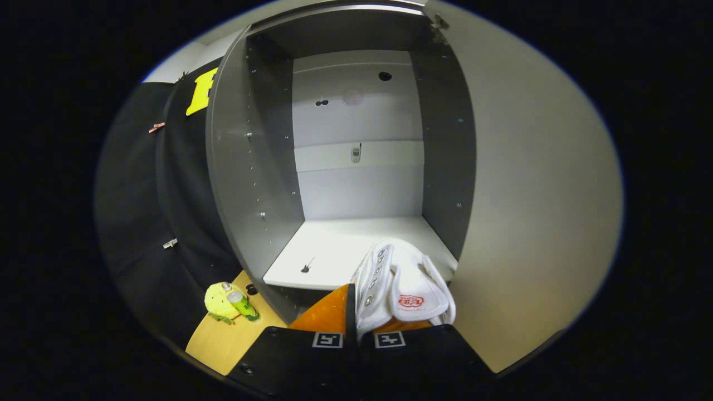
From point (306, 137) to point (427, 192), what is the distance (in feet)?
1.163

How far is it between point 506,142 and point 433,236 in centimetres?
28.9

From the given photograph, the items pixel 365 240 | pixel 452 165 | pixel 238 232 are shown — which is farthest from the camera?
pixel 365 240

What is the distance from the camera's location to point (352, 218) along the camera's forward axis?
0.504 meters

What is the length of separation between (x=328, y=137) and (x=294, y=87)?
0.212 metres

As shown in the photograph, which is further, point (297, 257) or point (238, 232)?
point (297, 257)

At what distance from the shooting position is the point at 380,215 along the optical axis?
0.509m

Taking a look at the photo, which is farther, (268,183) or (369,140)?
(369,140)

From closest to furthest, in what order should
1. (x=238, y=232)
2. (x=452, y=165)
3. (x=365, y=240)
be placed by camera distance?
(x=238, y=232) → (x=452, y=165) → (x=365, y=240)

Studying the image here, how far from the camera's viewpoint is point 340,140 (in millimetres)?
433

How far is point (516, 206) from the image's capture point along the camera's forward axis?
13.3 centimetres

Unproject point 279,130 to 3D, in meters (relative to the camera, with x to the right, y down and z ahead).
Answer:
(-0.185, -0.201, 0.347)

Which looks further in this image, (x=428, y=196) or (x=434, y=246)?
(x=428, y=196)

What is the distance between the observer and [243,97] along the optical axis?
19.4 cm

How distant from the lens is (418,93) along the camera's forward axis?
375 millimetres

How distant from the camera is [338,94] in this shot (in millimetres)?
387

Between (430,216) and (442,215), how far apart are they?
7.1 centimetres

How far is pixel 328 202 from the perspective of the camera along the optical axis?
1.614 feet

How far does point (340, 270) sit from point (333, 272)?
0.037 ft

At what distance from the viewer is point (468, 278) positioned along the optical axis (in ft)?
0.721

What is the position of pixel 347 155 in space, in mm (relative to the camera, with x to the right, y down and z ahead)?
(-36, -152, 446)

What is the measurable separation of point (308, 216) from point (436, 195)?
34.8 cm

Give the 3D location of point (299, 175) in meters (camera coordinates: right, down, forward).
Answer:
(-0.168, -0.099, 0.463)
